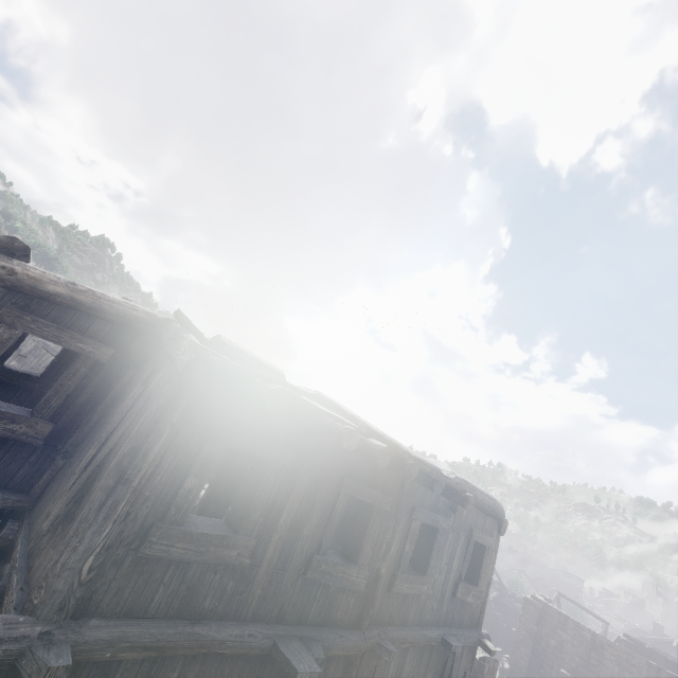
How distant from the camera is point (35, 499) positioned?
4.47m

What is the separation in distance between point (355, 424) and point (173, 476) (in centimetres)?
235

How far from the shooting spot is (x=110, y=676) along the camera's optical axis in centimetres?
323

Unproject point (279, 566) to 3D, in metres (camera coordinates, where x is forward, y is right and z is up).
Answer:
(4.50, -0.79, -3.02)

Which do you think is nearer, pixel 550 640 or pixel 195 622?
pixel 195 622

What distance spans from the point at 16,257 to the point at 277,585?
559 cm

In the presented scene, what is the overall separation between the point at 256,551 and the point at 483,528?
630cm

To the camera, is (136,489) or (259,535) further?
(259,535)

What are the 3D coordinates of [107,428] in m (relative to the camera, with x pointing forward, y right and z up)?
(4.27, -2.92, -1.13)

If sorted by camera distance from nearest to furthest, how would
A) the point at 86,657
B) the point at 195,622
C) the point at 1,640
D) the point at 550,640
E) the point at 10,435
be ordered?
the point at 1,640, the point at 86,657, the point at 195,622, the point at 10,435, the point at 550,640

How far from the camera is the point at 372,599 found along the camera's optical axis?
562 centimetres

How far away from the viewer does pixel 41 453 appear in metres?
4.65

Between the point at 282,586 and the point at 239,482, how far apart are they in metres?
2.18

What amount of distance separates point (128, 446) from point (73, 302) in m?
2.64

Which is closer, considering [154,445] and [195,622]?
[154,445]

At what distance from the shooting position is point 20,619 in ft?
9.16

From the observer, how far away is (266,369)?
4359mm

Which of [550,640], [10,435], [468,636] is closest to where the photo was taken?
[10,435]

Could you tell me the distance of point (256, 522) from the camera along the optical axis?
14.1 feet

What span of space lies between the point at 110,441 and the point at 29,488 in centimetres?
180

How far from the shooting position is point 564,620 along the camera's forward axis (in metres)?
25.2

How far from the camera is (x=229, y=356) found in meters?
4.00

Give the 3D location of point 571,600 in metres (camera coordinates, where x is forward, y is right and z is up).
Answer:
(40.28, 27.63, -31.03)
